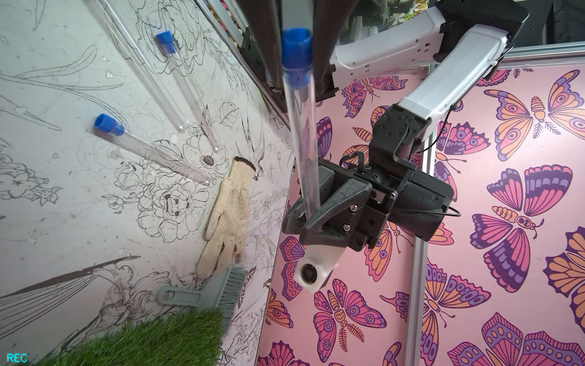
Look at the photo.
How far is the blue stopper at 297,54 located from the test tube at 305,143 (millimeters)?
41

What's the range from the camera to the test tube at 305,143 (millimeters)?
109

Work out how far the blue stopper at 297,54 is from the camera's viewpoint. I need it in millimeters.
77

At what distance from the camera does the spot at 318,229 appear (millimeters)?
170

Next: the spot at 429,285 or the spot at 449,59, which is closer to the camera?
spot at 449,59

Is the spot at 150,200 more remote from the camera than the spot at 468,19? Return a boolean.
false

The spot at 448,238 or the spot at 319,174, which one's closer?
spot at 319,174

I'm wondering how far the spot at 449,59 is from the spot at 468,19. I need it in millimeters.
72

